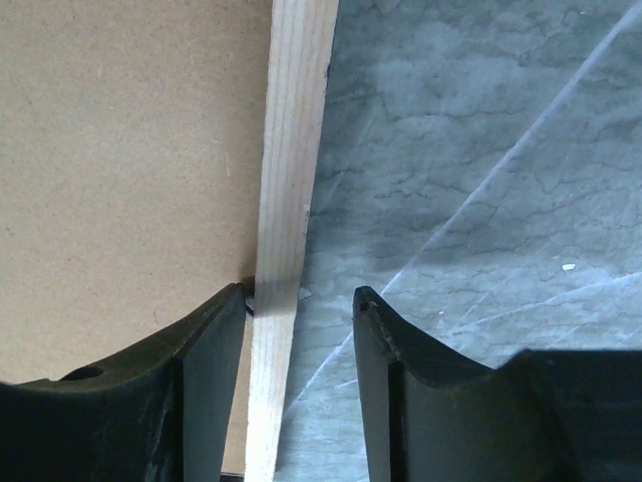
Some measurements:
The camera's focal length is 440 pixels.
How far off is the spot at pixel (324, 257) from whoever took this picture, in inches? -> 6.3
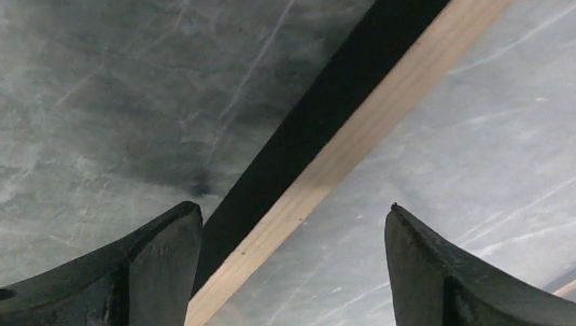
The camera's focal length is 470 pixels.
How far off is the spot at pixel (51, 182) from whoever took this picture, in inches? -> 5.3
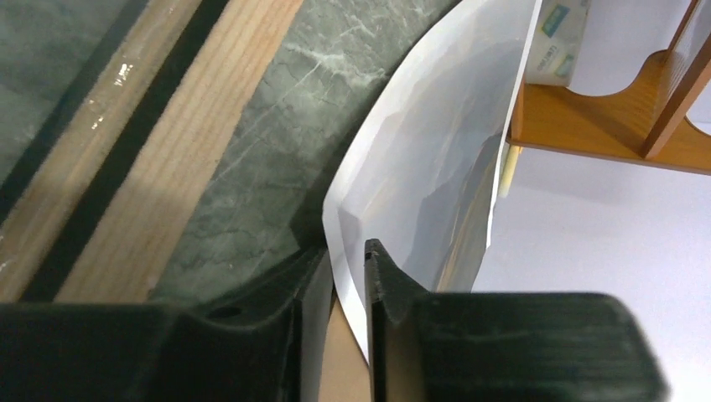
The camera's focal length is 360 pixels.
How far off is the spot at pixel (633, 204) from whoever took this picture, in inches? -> 21.7
